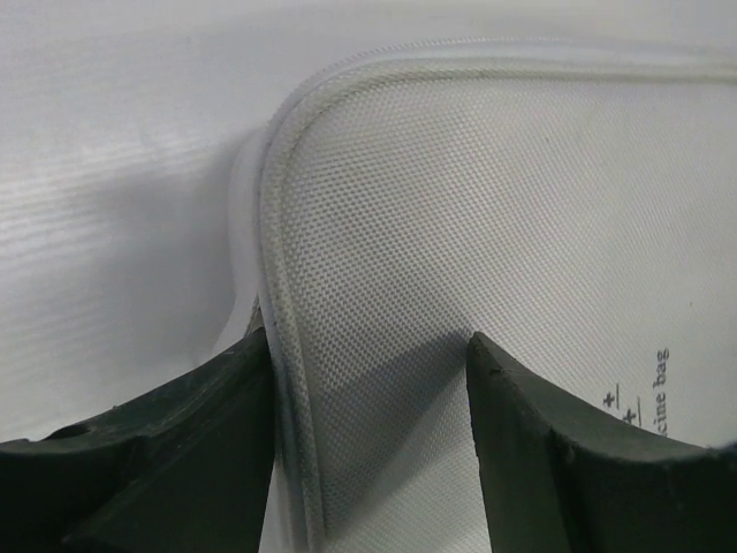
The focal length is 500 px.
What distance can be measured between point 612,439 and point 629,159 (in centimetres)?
12.4

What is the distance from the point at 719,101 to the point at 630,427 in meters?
0.16

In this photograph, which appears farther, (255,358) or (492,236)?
(492,236)

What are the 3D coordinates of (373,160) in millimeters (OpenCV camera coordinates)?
(1, -29, 124)

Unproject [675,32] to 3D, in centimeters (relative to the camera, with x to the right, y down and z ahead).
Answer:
(18.5, -14.7, 29.1)

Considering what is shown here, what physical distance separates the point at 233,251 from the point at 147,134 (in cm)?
5.3

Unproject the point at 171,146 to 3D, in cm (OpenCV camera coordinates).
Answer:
(-7.5, -4.9, 19.4)

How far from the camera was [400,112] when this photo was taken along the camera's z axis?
12.6 centimetres

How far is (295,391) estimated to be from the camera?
12.2 cm

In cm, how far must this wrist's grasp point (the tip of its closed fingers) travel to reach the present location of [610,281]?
8.2

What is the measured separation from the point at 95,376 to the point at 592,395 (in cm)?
18.2

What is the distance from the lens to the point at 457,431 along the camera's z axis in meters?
0.14

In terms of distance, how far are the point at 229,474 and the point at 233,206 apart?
0.425 feet

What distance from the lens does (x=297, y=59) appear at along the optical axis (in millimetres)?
208

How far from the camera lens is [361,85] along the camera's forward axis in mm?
120

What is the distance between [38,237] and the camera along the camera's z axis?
181 millimetres

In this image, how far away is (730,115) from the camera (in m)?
0.18

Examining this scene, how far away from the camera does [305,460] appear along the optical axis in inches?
4.92

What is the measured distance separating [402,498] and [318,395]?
0.138 feet

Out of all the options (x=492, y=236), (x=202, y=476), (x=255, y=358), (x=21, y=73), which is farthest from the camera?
(x=21, y=73)

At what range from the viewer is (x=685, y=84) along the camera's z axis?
17.0 cm

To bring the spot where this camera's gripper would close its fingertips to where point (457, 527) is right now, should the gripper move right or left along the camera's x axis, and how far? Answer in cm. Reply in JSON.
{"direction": "right", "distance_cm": 2.5}

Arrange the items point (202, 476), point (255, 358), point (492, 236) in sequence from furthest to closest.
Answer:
point (492, 236), point (255, 358), point (202, 476)

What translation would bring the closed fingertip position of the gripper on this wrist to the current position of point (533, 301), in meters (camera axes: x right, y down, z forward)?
(0.048, -0.011, 0.000)

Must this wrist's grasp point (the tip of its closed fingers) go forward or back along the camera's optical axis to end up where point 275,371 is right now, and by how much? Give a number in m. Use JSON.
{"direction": "back", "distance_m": 0.025}

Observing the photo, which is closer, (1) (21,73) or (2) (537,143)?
(2) (537,143)

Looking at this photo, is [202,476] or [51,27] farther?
[51,27]
